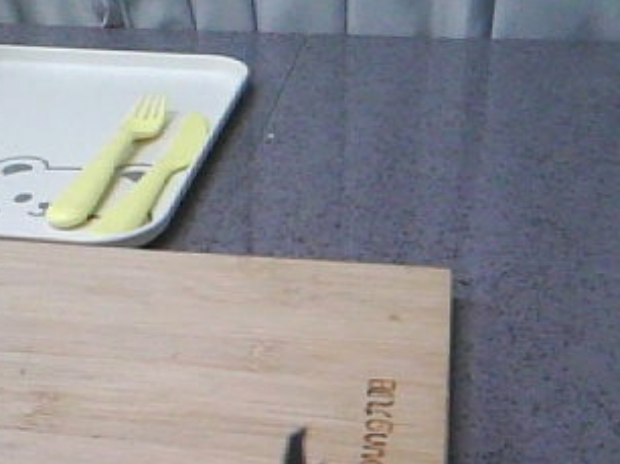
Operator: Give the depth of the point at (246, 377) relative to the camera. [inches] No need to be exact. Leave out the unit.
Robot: 14
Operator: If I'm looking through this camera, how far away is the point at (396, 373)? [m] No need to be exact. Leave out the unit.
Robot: 0.37
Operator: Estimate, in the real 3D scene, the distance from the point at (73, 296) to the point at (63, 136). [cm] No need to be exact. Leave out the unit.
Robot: 20
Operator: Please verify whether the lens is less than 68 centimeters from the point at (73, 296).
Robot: Yes.
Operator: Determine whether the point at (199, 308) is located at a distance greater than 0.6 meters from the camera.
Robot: No.
